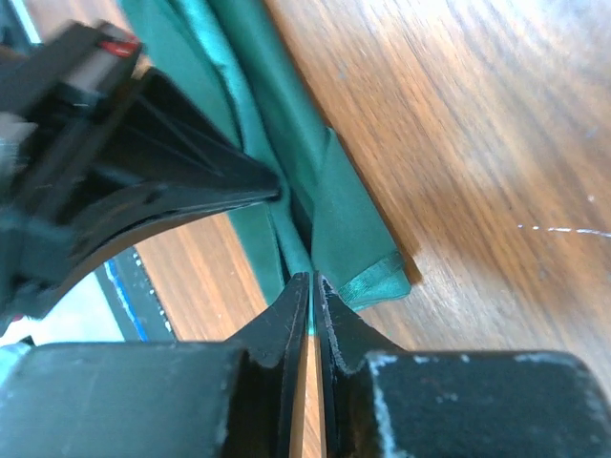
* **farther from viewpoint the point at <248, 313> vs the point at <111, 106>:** point at <248, 313>
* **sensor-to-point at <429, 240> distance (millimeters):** 170
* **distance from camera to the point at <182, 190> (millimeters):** 144
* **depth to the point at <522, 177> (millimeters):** 140
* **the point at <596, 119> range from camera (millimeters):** 121
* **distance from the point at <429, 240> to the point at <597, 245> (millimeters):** 62
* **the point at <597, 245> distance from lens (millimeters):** 130
